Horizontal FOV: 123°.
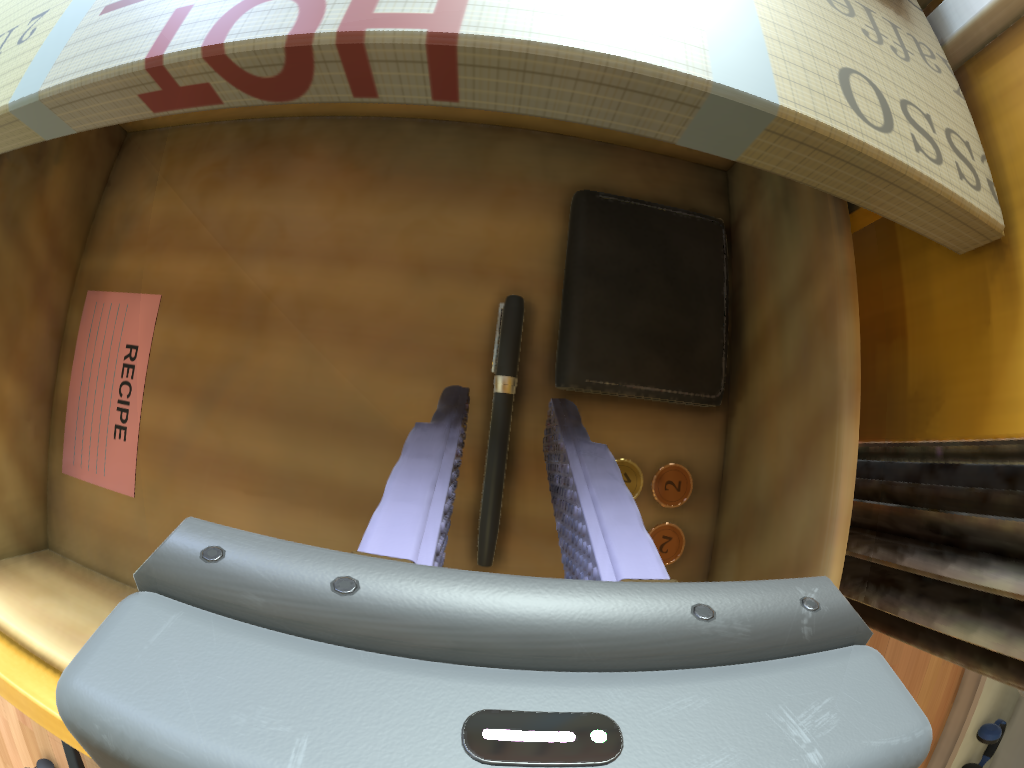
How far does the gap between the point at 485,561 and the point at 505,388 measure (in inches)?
3.46

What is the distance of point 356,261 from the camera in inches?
9.81

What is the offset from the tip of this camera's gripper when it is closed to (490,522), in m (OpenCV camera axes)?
(-0.008, 0.054, 0.022)

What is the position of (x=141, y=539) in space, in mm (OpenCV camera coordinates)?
(-229, 96, 222)

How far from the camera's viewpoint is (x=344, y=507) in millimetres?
235

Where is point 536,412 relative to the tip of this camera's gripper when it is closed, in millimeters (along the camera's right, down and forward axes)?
(15, 0, 40)

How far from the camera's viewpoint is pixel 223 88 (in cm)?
10.7

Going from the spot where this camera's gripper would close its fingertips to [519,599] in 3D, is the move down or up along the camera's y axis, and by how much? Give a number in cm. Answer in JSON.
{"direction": "down", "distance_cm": 1.9}

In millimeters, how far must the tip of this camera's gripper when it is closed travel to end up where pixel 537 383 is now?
47

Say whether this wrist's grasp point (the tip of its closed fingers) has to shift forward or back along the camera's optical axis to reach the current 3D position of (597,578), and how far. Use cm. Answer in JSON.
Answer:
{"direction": "back", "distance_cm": 11.2}

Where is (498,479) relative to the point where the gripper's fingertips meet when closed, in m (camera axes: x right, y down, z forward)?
(-0.004, 0.032, 0.025)

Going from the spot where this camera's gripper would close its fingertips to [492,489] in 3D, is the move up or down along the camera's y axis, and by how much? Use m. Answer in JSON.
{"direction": "down", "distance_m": 0.037}

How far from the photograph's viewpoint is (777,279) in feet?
0.700

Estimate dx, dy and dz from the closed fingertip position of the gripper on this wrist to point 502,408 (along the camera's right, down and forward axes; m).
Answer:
(-0.003, -0.003, 0.028)

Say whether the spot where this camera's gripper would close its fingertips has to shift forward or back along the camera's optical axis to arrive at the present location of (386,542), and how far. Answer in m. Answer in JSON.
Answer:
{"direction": "back", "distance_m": 0.113}

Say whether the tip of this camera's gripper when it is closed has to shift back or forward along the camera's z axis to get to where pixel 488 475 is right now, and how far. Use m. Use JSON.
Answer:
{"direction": "forward", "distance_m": 0.025}

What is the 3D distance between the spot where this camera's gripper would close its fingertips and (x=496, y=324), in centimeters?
6.3

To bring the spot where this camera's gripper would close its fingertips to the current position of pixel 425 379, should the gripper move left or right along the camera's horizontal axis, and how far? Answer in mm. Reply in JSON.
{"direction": "left", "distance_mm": 43}
